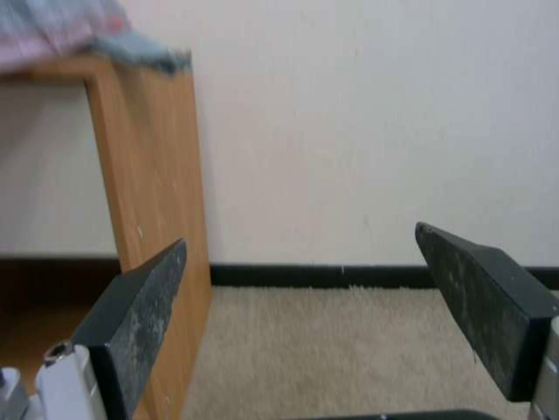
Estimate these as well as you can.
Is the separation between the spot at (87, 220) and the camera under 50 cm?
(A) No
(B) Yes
B
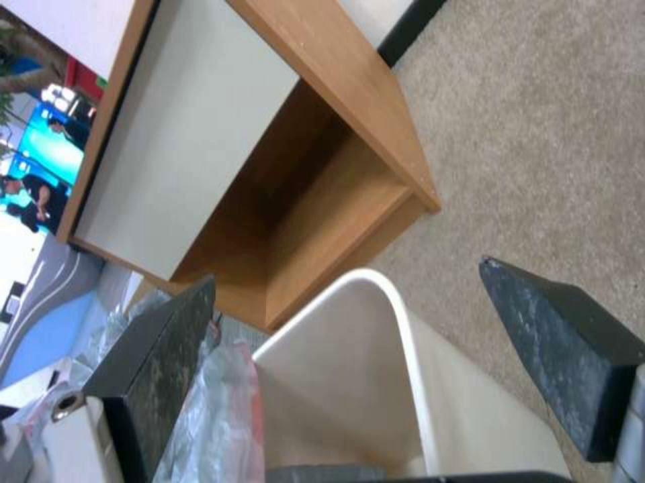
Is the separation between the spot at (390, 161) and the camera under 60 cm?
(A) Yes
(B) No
A
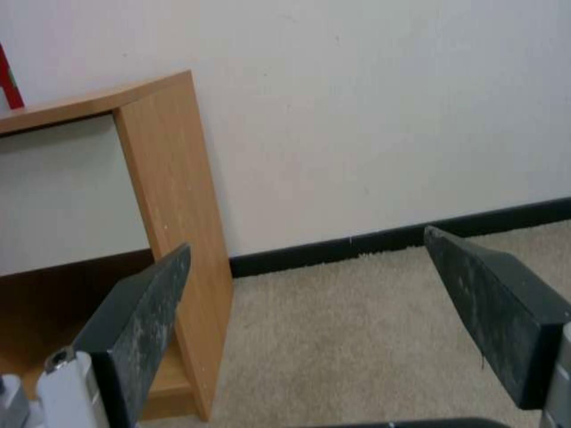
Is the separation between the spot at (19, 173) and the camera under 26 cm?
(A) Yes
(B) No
B
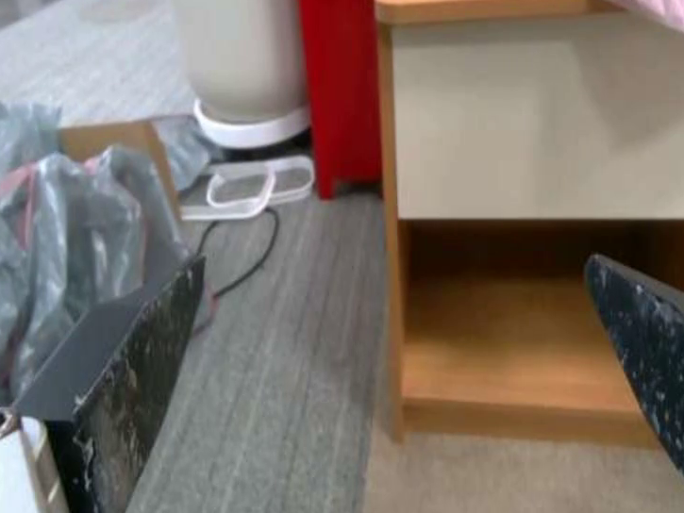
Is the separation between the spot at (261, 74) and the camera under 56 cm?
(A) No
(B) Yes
A
